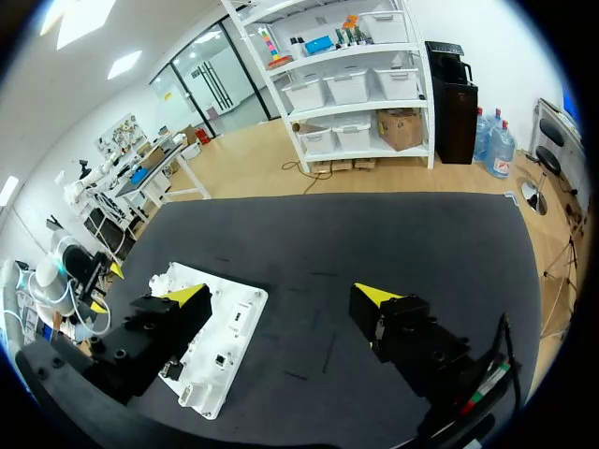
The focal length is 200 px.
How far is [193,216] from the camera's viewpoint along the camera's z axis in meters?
0.57

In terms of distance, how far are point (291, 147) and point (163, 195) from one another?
1.62 m

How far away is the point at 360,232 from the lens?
0.32 m

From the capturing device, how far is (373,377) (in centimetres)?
16.7

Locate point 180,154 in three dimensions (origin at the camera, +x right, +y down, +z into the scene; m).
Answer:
(-1.033, -0.613, 1.606)

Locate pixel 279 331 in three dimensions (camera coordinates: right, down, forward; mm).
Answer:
(-14, 165, 258)

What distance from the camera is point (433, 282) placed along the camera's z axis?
21.3 centimetres

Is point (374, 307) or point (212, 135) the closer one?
point (374, 307)

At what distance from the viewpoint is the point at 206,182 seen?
2.31m

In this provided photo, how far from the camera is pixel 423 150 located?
1.15 m

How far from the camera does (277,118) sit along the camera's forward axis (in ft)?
9.63

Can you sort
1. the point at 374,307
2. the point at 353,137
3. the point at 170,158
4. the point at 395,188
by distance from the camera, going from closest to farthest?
the point at 374,307 < the point at 395,188 < the point at 353,137 < the point at 170,158

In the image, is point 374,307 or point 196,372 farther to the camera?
point 196,372

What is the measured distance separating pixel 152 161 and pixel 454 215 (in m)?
2.01

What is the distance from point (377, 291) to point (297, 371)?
20.8 centimetres

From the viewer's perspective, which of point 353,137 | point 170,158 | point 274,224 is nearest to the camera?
point 274,224

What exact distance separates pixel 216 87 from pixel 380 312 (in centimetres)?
365.9

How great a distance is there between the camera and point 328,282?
0.926 feet

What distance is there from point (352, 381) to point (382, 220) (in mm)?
258

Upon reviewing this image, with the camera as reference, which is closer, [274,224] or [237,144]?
[274,224]

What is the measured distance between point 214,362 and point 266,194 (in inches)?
60.62

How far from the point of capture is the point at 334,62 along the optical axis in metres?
1.23

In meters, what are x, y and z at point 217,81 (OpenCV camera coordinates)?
(-1.193, -2.298, 2.562)
